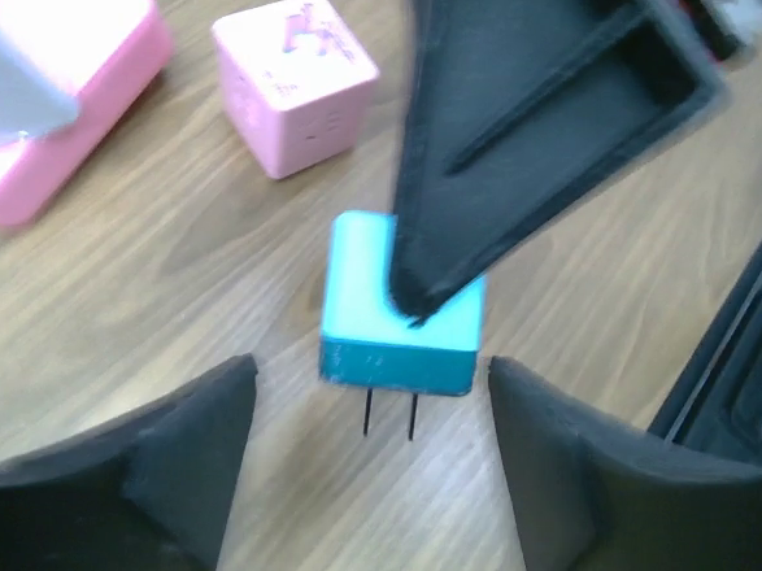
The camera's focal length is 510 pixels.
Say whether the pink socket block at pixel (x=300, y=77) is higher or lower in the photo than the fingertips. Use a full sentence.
The pink socket block at pixel (x=300, y=77) is higher in the photo.
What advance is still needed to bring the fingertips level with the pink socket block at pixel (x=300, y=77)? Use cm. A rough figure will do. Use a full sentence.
Only counting the approach direction, the pink socket block at pixel (x=300, y=77) is forward of the fingertip plane by 16 cm.
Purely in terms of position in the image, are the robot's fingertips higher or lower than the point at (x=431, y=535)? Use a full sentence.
The robot's fingertips are higher in the image.
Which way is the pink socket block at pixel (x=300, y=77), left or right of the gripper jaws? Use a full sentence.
In the photo, the pink socket block at pixel (x=300, y=77) is found to the left of the gripper.
